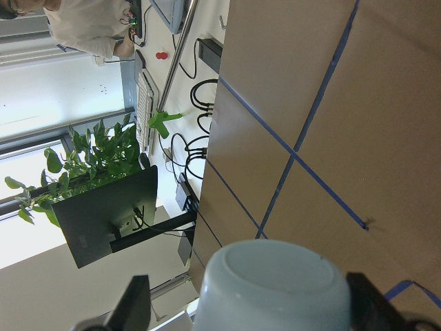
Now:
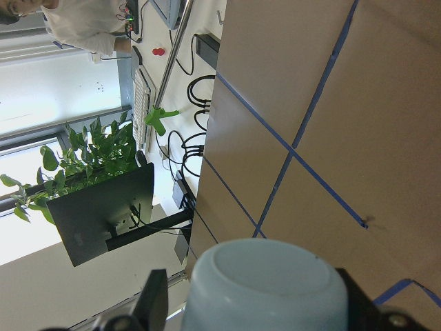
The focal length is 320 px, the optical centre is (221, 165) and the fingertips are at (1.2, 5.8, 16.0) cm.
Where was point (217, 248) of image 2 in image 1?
[228, 248]
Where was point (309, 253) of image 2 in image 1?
[313, 253]
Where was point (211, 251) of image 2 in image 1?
[222, 251]
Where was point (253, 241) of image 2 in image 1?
[260, 242]
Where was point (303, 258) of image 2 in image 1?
[308, 258]
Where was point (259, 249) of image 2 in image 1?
[266, 250]
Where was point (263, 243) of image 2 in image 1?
[270, 243]
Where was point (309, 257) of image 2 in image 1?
[314, 257]
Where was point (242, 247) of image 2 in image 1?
[251, 248]
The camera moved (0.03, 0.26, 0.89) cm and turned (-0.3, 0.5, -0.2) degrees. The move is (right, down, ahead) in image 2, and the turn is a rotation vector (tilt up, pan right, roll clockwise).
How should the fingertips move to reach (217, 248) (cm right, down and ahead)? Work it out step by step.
Same point in image 1: (228, 248)
Lens distortion: small
Corrected for the turn = (228, 248) rotated by (0.3, -0.5, 0.2) degrees = (225, 246)
Disparity in x = 225 - 217 = 8 px, too small to triangulate
Estimated depth ~ 14.5 cm
Right of the camera = (x - centre x) * depth / focal length = (217 - 221) * 14.5 / 320 = -0.2 cm
Down from the camera = (y - centre y) * depth / focal length = (248 - 165) * 14.5 / 320 = 3.8 cm
From the fingertips = (right, down, depth) - fingertips = (-0.2, 3.8, 14.5) - (1.2, 5.8, 16.0) = (-1.4, -2.0, -1.5) cm
Between the fingers? no
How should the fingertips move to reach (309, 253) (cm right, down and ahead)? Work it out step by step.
Same point in image 1: (313, 253)
Lens distortion: small
Corrected for the turn = (313, 253) rotated by (0.3, -0.5, 0.2) degrees = (310, 251)
Disparity in y = 251 - 253 = -2 px, too small to triangulate
Estimated depth ~ 14.6 cm
Right of the camera = (x - centre x) * depth / focal length = (309 - 221) * 14.6 / 320 = 4.0 cm
Down from the camera = (y - centre y) * depth / focal length = (253 - 165) * 14.6 / 320 = 4.0 cm
From the fingertips = (right, down, depth) - fingertips = (4.0, 4.0, 14.6) - (1.2, 5.8, 16.0) = (2.8, -1.8, -1.4) cm
Between the fingers? no
